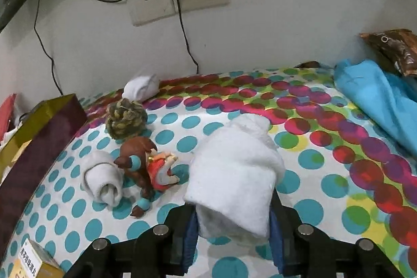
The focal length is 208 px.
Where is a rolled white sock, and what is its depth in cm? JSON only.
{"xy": [237, 168], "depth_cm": 10.5}
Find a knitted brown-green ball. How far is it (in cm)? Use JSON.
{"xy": [126, 118], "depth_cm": 21.4}
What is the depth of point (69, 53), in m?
0.336
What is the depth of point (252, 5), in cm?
26.8
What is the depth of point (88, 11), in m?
0.273
